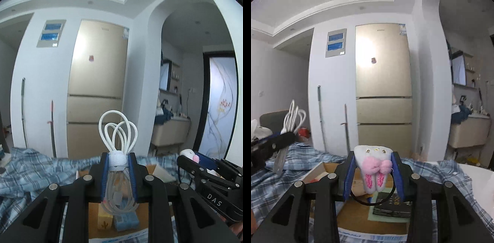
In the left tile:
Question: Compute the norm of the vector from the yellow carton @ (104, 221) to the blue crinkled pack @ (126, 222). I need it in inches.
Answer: 1.7

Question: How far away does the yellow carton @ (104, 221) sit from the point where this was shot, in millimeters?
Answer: 125

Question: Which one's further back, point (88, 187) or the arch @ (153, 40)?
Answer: arch @ (153, 40)

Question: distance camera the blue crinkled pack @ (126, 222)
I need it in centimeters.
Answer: 14.0

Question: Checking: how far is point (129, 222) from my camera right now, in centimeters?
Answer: 14.1

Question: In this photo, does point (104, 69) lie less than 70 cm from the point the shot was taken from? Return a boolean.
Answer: False

